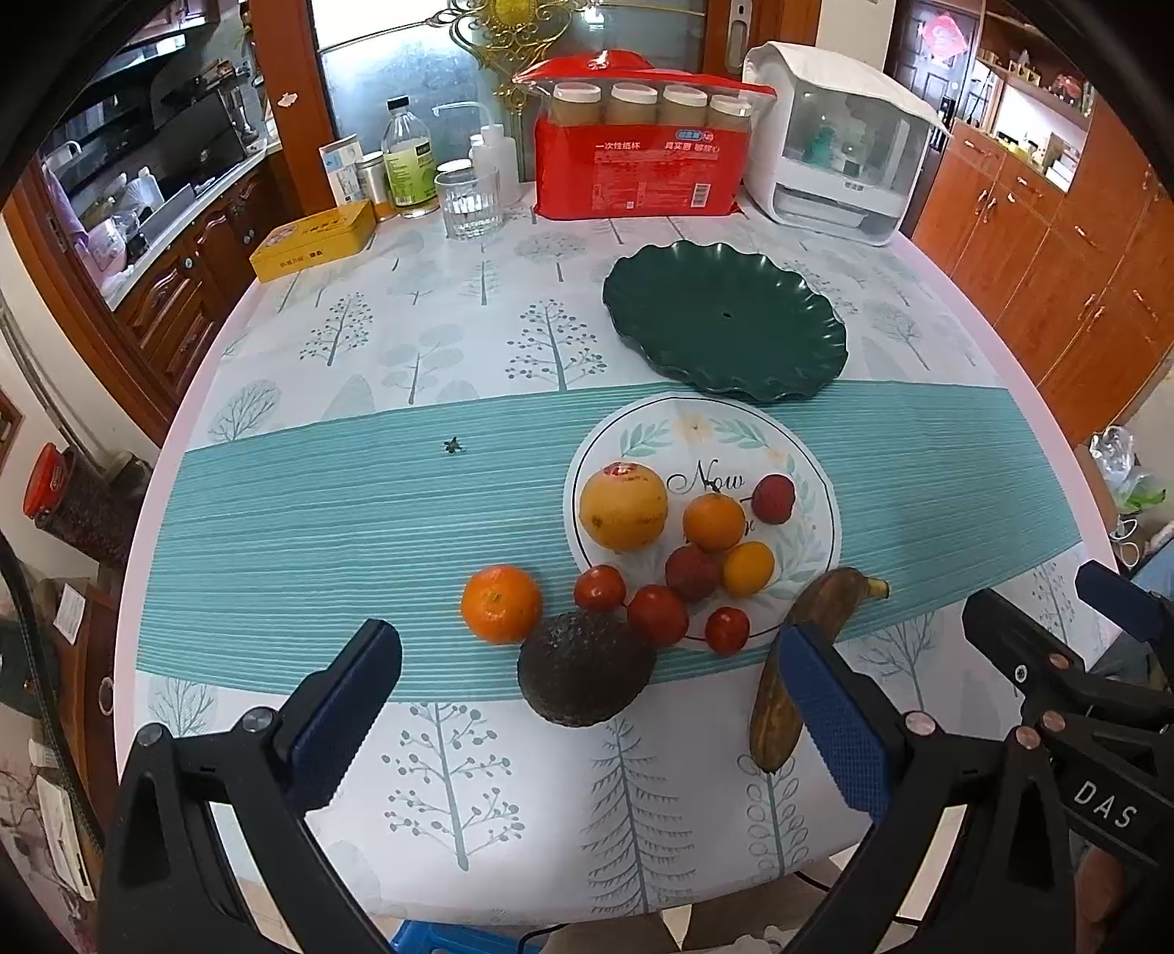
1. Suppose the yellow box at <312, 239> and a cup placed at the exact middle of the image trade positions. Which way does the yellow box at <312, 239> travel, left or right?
right
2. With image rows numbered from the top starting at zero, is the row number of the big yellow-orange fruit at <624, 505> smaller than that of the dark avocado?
yes
